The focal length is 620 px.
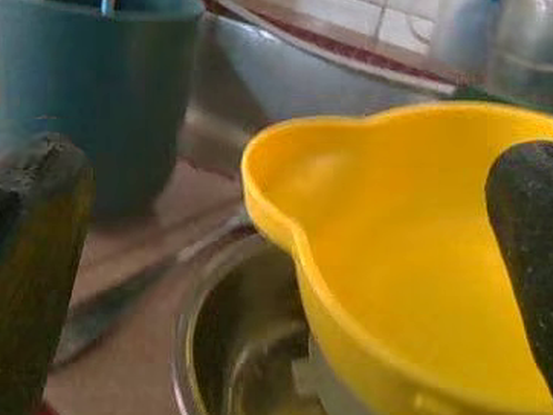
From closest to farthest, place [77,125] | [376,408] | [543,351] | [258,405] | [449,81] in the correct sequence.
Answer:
1. [543,351]
2. [376,408]
3. [258,405]
4. [77,125]
5. [449,81]

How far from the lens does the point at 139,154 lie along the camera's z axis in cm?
24.8

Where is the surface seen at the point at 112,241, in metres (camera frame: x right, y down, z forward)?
(-0.069, 0.014, 0.258)

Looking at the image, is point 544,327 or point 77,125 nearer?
point 544,327

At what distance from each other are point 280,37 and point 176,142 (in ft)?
1.357

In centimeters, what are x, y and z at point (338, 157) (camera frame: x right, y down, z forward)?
(2.1, -1.7, 20.7)

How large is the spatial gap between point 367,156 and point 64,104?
0.375 ft

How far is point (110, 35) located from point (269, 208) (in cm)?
9.1

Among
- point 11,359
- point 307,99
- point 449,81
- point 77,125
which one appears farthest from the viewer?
point 307,99

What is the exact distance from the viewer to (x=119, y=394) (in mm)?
194

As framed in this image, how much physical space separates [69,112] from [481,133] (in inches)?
5.90

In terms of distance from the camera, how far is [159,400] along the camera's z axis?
0.195 meters

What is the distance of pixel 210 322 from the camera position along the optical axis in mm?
197

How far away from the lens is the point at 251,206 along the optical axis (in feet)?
0.606

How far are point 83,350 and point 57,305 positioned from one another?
0.422 feet

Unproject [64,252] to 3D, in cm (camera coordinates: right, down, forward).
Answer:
(-3.0, 0.6, 8.7)

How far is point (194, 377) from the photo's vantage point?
6.77 inches

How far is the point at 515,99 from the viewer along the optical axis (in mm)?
503

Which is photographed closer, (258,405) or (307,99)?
(258,405)

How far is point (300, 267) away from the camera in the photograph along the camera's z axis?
16.6cm

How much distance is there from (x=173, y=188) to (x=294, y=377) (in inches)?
5.19

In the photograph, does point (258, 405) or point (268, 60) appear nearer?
point (258, 405)

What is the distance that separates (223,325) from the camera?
0.203m
